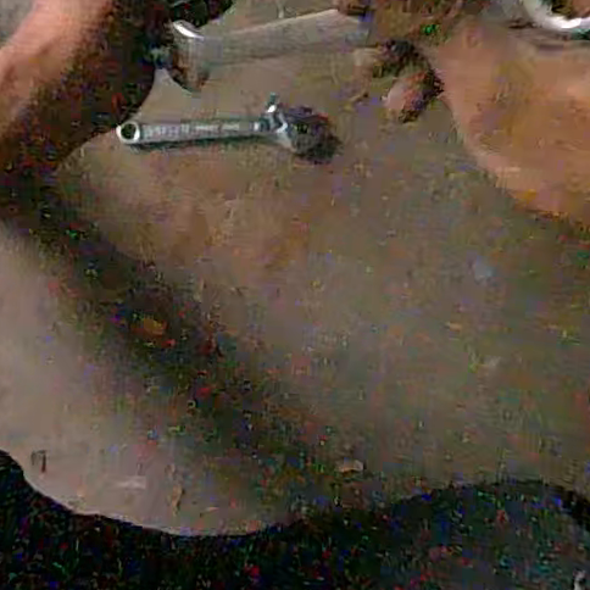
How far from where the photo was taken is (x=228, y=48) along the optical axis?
0.545 m

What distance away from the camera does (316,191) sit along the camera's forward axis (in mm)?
574

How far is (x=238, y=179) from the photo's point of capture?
57.8cm

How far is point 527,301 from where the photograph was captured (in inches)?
14.67

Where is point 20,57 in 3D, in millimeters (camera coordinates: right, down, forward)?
(-105, -90, 272)

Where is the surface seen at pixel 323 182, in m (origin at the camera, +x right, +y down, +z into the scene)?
(0.020, -0.087, 0.571)

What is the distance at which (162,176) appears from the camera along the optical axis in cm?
57.0

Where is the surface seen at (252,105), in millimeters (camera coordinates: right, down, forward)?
(-34, -146, 564)

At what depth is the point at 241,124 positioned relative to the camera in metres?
0.569

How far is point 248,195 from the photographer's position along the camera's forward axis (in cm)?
58.1

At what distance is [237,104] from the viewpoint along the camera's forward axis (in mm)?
564

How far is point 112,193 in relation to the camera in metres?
0.562
